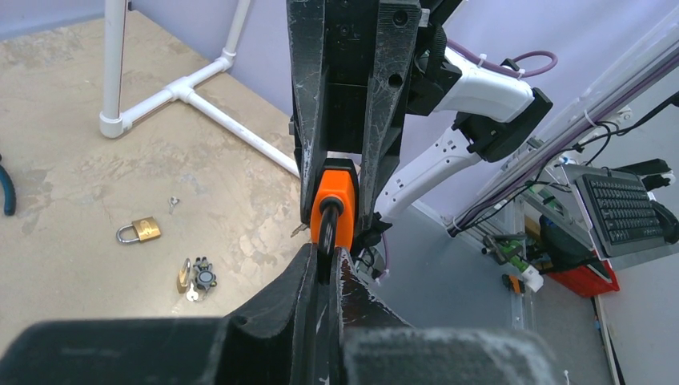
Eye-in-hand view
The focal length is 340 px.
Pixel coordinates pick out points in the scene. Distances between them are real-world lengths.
Input: how far is it the spot at (609,289) to the spot at (324,116)
Output: roughly 329.0 cm
Input: I want to know how far the spot at (233,51) is from the camera.
Output: roughly 86.8 cm
Input: How far does the spot at (203,54) sit from the spot at (233,51)?
Output: roughly 9.4 cm
